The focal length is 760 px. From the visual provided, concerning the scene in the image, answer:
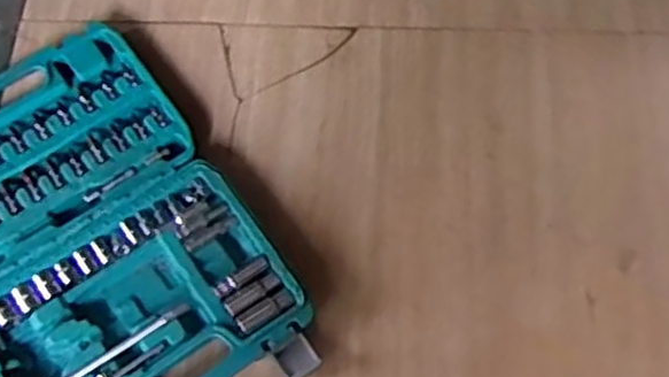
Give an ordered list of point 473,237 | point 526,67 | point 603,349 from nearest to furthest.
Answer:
point 603,349
point 473,237
point 526,67

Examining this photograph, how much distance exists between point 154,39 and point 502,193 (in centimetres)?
37.9

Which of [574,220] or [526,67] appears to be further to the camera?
[526,67]

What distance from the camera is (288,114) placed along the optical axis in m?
0.74

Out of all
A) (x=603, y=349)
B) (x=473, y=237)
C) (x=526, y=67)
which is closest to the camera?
(x=603, y=349)

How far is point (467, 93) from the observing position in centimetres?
74.2

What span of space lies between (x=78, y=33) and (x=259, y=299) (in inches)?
13.19

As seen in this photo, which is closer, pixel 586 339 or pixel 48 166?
pixel 586 339

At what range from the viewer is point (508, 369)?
0.62 meters

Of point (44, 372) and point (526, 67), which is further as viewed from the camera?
point (526, 67)

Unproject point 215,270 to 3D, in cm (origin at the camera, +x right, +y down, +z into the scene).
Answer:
(-10.2, 7.2, 66.6)

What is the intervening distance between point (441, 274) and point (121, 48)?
38.1 centimetres

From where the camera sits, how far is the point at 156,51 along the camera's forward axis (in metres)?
0.77

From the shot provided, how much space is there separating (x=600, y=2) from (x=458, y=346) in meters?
0.40

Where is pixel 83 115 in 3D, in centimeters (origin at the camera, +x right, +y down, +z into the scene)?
(-23.2, -6.7, 73.1)

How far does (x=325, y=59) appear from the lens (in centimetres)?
77.4

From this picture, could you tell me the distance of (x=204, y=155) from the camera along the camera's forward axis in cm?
72.9

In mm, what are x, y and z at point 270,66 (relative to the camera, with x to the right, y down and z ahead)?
(-62, -121, 770)

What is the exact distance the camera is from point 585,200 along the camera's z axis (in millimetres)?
693

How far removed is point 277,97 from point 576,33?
0.31m

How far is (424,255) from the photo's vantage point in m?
0.68

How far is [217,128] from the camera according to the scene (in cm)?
73.7

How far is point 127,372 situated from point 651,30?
0.59 meters
